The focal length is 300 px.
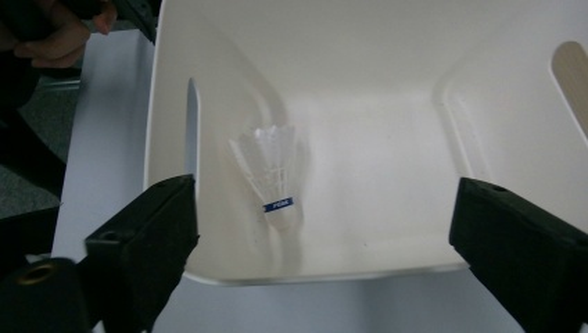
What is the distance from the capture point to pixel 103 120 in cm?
30.9

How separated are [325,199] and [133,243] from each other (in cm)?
21.9

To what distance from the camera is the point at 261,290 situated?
0.808 feet

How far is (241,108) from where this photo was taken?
0.277m

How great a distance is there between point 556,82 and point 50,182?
0.592 metres

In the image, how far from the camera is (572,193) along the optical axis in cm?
19.7

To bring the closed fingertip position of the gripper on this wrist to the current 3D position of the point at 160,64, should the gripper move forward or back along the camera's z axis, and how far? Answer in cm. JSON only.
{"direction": "forward", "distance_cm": 4.1}

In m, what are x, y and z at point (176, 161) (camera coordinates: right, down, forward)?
(-0.060, -0.002, 0.155)

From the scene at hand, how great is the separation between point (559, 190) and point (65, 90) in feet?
4.495

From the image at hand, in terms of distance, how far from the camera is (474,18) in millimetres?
240

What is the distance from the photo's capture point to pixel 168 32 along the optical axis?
0.164 meters

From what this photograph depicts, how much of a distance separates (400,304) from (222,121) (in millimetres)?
203

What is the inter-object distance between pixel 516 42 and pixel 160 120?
0.264 meters

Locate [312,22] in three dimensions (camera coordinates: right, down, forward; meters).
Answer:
(0.015, -0.110, 0.230)

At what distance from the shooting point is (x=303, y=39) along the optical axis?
0.243 meters

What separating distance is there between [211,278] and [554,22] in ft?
0.890

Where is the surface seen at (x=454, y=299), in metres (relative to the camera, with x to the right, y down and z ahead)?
(0.130, 0.107, 0.241)

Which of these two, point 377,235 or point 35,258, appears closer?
point 377,235

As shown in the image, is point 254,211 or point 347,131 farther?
point 347,131

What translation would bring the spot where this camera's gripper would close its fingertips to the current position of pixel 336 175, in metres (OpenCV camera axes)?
(0.031, 0.002, 0.166)

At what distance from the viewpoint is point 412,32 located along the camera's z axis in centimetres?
25.0

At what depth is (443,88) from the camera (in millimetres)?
298

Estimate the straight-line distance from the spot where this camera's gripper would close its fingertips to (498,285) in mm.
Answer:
61

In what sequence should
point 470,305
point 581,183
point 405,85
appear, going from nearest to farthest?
point 581,183 < point 470,305 < point 405,85

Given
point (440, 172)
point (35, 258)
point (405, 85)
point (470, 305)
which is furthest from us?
point (35, 258)

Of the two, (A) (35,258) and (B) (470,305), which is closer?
(B) (470,305)

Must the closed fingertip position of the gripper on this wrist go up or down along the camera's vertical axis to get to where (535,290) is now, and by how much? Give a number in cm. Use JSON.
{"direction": "down", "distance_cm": 2.1}
